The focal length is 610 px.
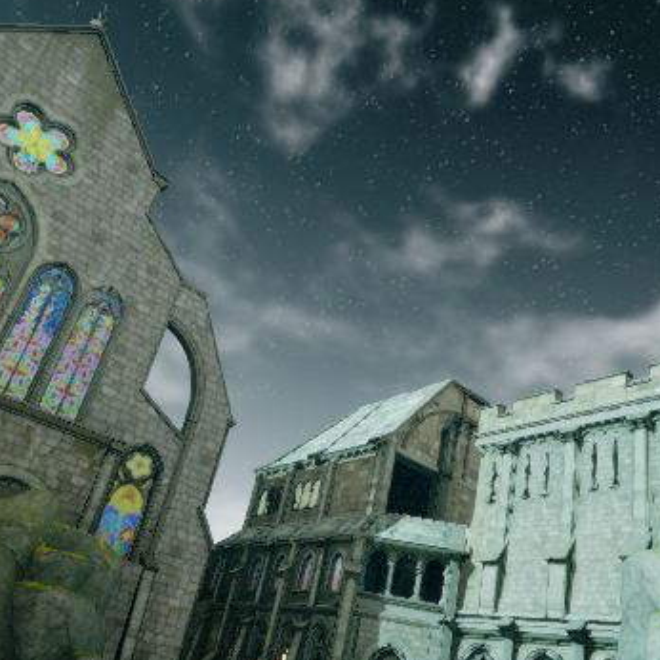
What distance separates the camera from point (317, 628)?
27.4 m

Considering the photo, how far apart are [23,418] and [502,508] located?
21.2 metres

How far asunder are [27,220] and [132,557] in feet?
52.0

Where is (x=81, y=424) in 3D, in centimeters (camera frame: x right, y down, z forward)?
(-1070, 436, 2724)

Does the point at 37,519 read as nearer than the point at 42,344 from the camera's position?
Yes

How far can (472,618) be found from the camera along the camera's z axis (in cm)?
2472

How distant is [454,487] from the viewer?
34.1 meters

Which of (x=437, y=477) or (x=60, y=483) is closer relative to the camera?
(x=60, y=483)

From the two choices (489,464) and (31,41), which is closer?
(489,464)

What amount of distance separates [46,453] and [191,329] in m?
9.47

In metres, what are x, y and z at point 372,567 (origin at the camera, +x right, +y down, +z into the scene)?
(2.40, 13.05, 31.55)

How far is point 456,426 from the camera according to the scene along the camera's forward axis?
35.4m

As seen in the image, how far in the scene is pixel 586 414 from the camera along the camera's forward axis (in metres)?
26.2

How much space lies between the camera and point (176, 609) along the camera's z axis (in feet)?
89.7

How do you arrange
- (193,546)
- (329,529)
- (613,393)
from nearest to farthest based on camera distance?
(613,393)
(193,546)
(329,529)

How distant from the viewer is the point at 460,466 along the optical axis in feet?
116

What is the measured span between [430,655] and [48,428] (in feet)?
63.2

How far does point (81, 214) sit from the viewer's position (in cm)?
3117

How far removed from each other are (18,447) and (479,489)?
20.7 metres

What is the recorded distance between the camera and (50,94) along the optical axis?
106 feet

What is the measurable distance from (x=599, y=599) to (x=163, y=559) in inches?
752

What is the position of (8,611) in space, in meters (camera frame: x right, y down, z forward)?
(-10.55, 9.44, 19.99)

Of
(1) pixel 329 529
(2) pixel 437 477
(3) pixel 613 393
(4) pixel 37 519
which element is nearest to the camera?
(4) pixel 37 519
